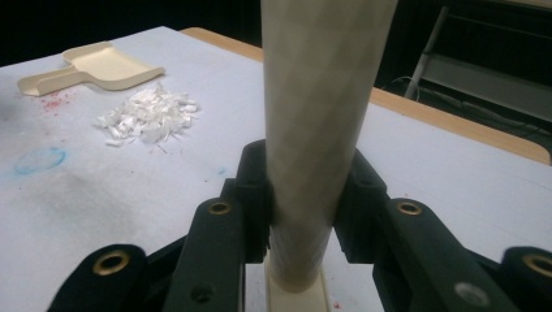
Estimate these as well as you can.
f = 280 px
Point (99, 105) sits 409 millimeters from the camera.
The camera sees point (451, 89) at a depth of 1529 millimeters.
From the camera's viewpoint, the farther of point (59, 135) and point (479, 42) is point (479, 42).
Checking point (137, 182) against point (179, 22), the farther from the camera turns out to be point (179, 22).
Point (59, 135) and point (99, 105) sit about 75 millimeters from each other.
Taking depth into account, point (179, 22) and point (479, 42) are 1380 millimeters apart.
